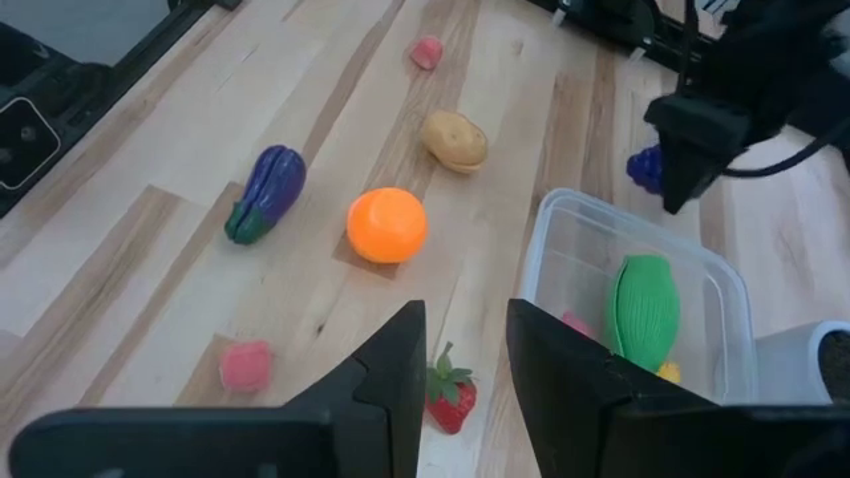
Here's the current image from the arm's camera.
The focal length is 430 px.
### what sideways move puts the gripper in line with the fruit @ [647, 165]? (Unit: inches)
Right 7.5 in

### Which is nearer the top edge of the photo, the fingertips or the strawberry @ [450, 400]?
The fingertips

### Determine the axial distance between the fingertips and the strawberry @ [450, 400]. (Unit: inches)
Roughly 4.2 in

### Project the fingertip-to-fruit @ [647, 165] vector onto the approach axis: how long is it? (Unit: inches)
Roughly 11.6 in

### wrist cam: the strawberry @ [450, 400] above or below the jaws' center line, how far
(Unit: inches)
Down 4.7 in

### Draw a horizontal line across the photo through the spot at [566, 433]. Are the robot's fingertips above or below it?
Above

